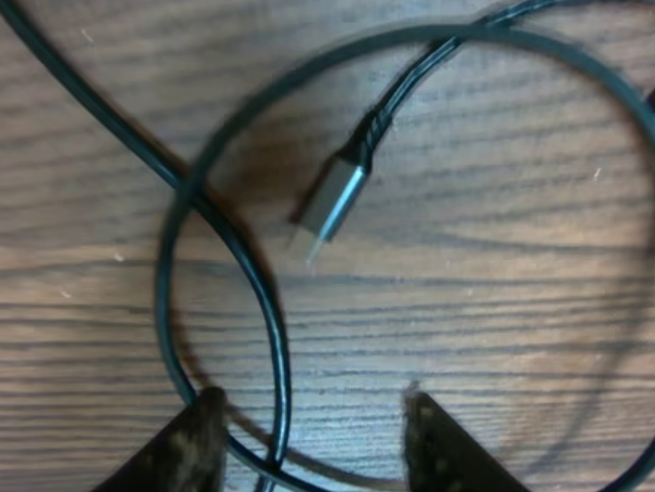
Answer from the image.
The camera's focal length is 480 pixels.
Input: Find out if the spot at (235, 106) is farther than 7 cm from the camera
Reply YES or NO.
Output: YES
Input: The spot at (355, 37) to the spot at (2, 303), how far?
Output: The direct distance between the spot at (355, 37) and the spot at (2, 303) works out to 12.4 cm.
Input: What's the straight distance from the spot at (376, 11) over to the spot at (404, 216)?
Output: The actual distance between the spot at (376, 11) and the spot at (404, 216) is close to 5.4 cm.
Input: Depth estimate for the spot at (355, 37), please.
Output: Measured from the camera, the spot at (355, 37) is 12.4 cm away.
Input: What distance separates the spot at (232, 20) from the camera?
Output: The camera is separated from the spot at (232, 20) by 12.2 cm.
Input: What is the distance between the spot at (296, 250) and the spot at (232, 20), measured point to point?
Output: The segment joining the spot at (296, 250) and the spot at (232, 20) has a length of 6.3 cm.
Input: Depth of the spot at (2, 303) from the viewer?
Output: Relative to the camera, the spot at (2, 303) sits at a depth of 13.7 cm.
